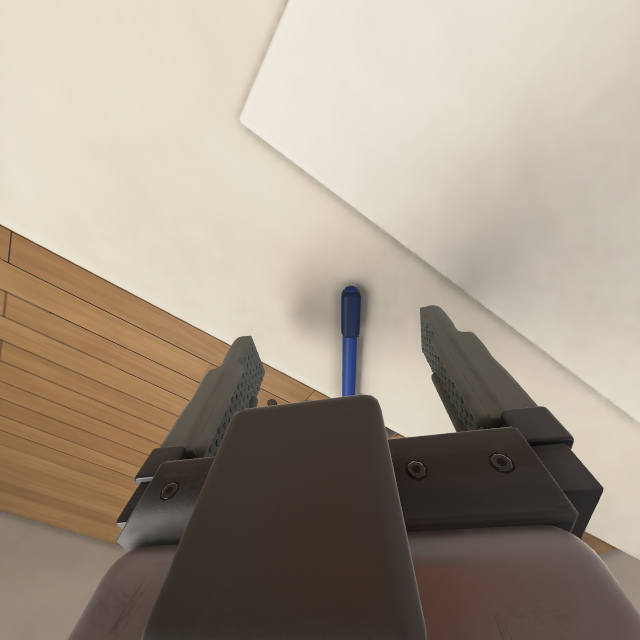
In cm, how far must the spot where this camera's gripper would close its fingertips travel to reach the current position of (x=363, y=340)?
5.2

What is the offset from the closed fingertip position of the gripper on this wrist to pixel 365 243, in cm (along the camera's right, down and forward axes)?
(1.9, -6.1, 1.2)

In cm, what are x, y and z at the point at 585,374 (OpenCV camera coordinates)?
(20.2, 4.1, 20.6)

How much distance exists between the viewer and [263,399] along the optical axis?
122.6 cm

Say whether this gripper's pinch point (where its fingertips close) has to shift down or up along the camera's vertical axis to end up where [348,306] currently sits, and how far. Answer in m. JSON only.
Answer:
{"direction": "up", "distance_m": 0.022}

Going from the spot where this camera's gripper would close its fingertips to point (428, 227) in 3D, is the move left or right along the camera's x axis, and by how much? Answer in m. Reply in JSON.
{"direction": "right", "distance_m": 0.054}

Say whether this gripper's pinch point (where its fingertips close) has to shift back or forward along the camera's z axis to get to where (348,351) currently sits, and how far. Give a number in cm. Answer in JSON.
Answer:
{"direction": "forward", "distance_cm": 3.9}

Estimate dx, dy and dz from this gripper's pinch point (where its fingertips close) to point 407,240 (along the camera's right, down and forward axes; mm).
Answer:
(43, -61, 5)

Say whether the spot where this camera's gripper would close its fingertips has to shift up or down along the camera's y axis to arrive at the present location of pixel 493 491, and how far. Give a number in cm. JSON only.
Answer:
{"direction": "down", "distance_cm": 2.1}

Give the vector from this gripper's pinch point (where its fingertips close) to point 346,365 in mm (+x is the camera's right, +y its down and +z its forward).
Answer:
(10, 21, 45)

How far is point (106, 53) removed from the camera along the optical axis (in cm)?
13.0

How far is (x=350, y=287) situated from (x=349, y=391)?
0.284ft

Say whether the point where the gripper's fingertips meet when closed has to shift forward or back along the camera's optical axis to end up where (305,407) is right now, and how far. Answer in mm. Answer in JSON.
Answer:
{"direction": "back", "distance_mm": 103}

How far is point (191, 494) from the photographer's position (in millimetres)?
67

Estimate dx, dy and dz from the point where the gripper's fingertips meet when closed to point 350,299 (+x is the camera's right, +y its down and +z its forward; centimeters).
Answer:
(1.0, -2.6, 1.6)

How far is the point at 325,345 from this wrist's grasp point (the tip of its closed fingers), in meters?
0.050

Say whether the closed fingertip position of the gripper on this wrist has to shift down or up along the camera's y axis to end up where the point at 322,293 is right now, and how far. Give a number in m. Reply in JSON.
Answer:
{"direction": "up", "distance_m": 0.031}

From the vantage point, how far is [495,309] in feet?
0.599
